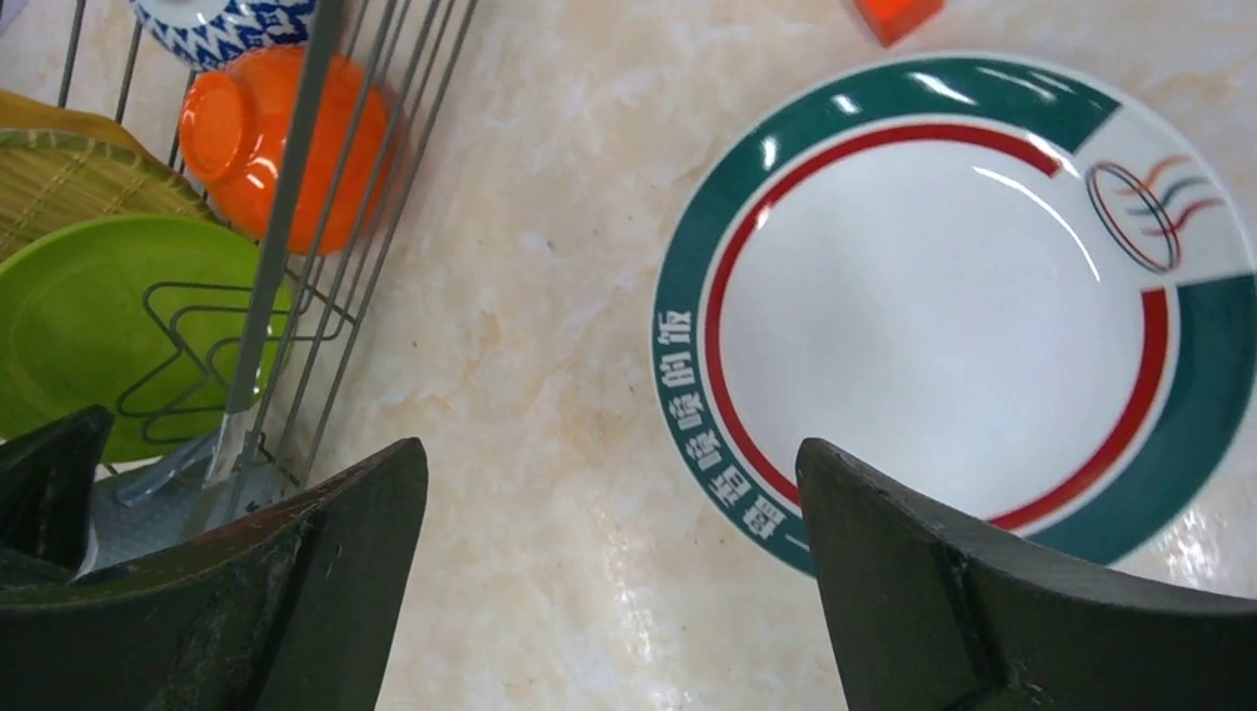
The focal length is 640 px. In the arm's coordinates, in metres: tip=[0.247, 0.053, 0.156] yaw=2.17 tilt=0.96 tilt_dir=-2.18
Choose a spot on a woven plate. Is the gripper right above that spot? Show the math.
Woven plate: at (76, 178)
Going straight down, the gripper lands at: (766, 409)
Gap right in the image ≈ -0.341 m
Gap up in the image ≈ 0.114 m
Image right, in the arm's axes = (cos(yaw), sin(yaw)) = (cos(2.17), sin(2.17)) = (-0.564, 0.826)
Image up, in the arm's axes = (-sin(yaw), cos(yaw)) = (-0.826, -0.564)
Move = gap right · image right + gap up · image up = -0.341 · (-0.564, 0.826) + 0.114 · (-0.826, -0.564) = (0.098, -0.346) m
Target = tip + move = (0.247, 0.053) + (0.098, -0.346) = (0.345, -0.293) m
Length of the move = √(0.098² + (-0.346)²) = 0.360 m
Lined up (within 0.02 m)? 0.360 ≥ 0.02, so no
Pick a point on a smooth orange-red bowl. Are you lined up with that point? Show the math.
Smooth orange-red bowl: at (242, 97)
Going straight down, the gripper lands at: (766, 409)
Gap right in the image ≈ -0.220 m
Gap up in the image ≈ 0.141 m
Image right, in the arm's axes = (cos(yaw), sin(yaw)) = (cos(2.17), sin(2.17)) = (-0.564, 0.826)
Image up, in the arm's axes = (-sin(yaw), cos(yaw)) = (-0.826, -0.564)
Move = gap right · image right + gap up · image up = -0.220 · (-0.564, 0.826) + 0.141 · (-0.826, -0.564) = (0.008, -0.261) m
Target = tip + move = (0.247, 0.053) + (0.008, -0.261) = (0.255, -0.208) m
Length of the move = √(0.008² + (-0.261)²) = 0.261 m
Lined up (within 0.02 m)? 0.261 ≥ 0.02, so no
